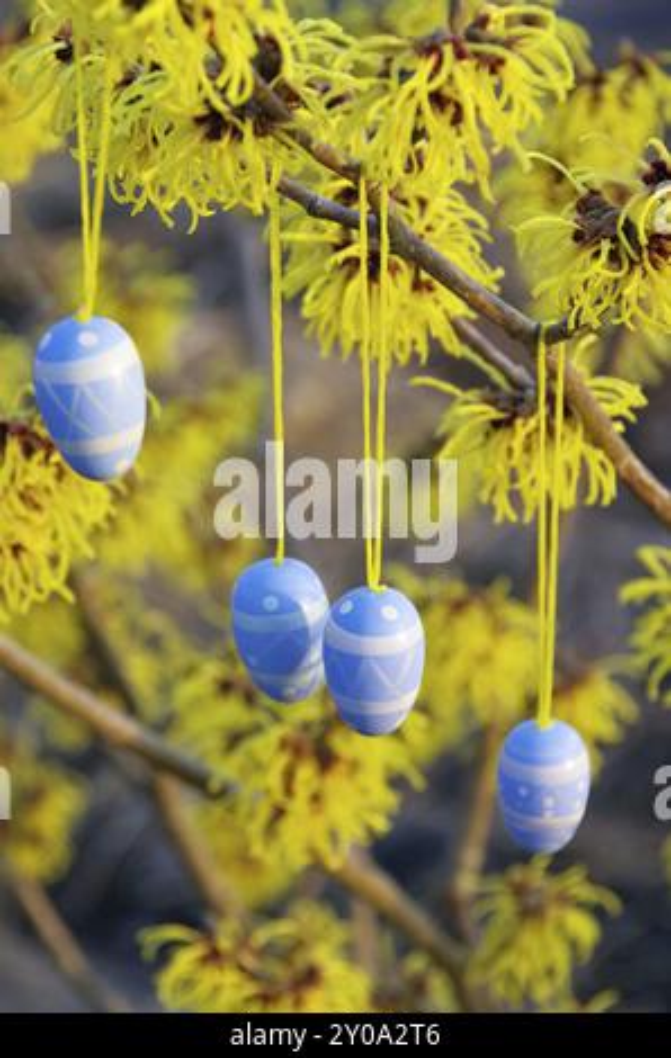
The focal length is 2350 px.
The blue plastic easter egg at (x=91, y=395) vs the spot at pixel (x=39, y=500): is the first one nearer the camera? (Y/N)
Y

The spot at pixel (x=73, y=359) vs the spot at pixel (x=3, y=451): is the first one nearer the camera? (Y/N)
Y

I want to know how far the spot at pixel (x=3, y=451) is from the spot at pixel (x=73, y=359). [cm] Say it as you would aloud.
ten centimetres

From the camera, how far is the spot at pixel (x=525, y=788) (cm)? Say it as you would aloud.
fifty-six centimetres

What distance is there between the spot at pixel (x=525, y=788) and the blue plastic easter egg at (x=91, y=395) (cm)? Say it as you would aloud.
fourteen centimetres

